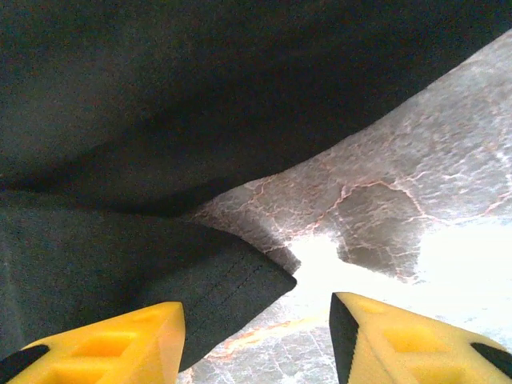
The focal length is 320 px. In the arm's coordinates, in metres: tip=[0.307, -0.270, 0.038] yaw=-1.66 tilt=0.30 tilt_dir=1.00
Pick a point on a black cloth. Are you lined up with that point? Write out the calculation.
Black cloth: pixel (78, 267)
Where the gripper would land: (270, 274)
Gap right in the picture ≈ -0.071 m
Gap up in the picture ≈ 0.000 m
Picture right, in the arm's axes = (cos(yaw), sin(yaw)) = (cos(-1.66), sin(-1.66)) = (-0.089, -0.996)
Picture up, in the arm's axes = (-sin(yaw), cos(yaw)) = (0.996, -0.089)
Move = gap right × picture right + gap up × picture up = -0.071 × (-0.089, -0.996) + 0.000 × (0.996, -0.089) = (0.006, 0.071) m
Target = tip + move = (0.307, -0.270) + (0.006, 0.071) = (0.313, -0.199) m
Distance to move = √(0.006² + 0.071²) = 0.071 m
Lined up (within 0.02 m)? 0.071 ≥ 0.02, so no
